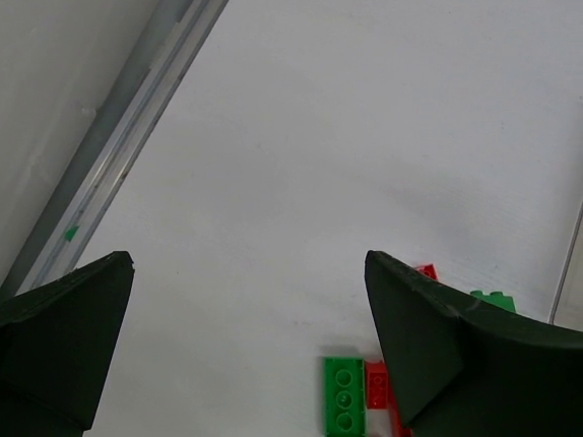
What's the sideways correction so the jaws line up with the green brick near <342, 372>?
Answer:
right by 7.1 cm
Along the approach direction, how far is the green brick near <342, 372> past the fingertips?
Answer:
2.0 cm
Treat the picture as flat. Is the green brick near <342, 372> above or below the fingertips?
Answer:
below
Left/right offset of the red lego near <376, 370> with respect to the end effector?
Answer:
right by 9.5 cm
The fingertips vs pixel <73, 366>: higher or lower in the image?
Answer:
higher
